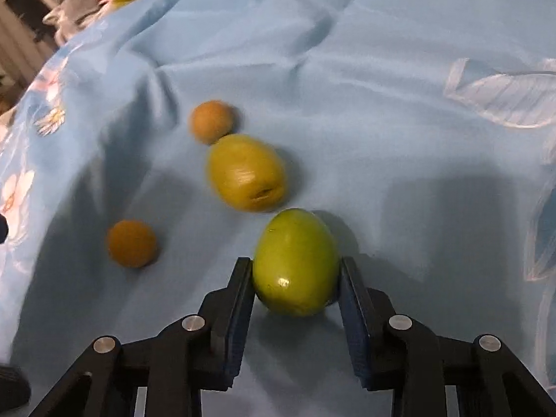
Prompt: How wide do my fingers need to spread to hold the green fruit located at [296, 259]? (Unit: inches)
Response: 1.2 in

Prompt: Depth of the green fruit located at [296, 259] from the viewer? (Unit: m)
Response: 0.102 m

